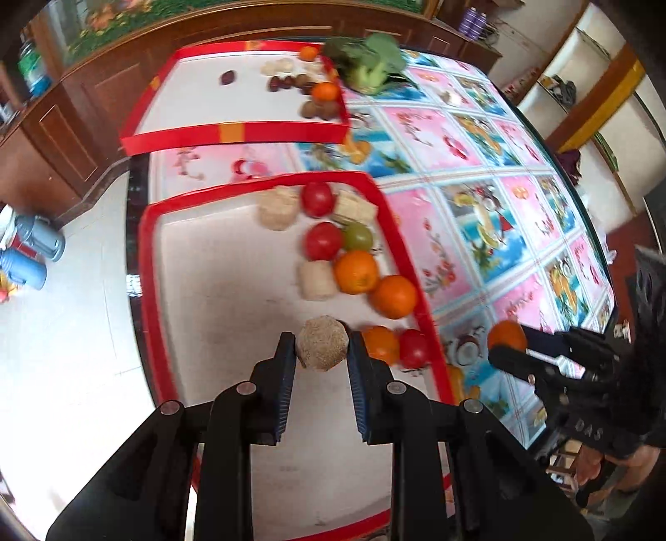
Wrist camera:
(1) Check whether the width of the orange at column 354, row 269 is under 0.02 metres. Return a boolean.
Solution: False
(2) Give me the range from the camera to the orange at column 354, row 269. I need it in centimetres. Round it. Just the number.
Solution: 19
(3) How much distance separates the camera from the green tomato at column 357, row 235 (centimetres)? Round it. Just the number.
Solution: 21
